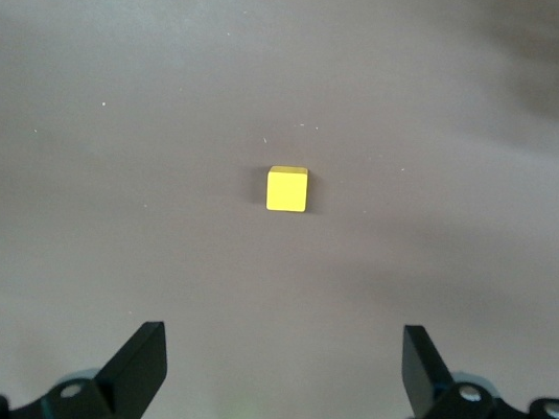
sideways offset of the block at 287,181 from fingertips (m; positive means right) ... -0.020
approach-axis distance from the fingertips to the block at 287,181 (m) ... 0.354
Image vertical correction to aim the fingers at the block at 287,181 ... up
